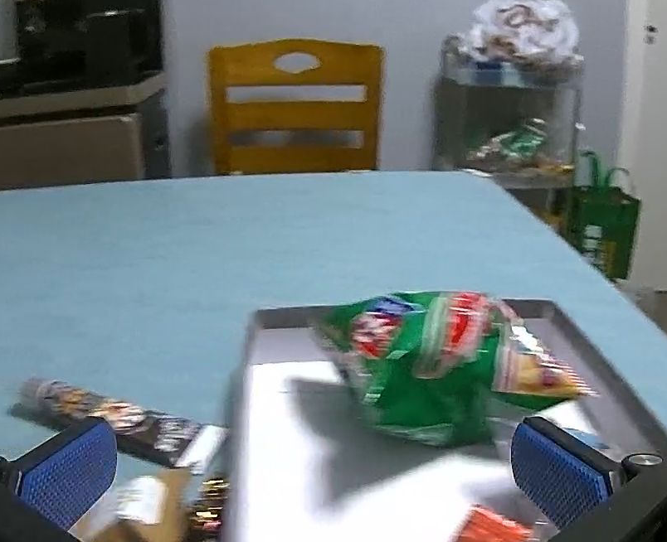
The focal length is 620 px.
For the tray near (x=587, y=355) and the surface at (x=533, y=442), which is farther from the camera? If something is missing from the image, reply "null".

tray near (x=587, y=355)

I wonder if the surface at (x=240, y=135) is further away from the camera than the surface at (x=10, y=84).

Yes.

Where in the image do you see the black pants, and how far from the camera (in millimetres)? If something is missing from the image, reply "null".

null

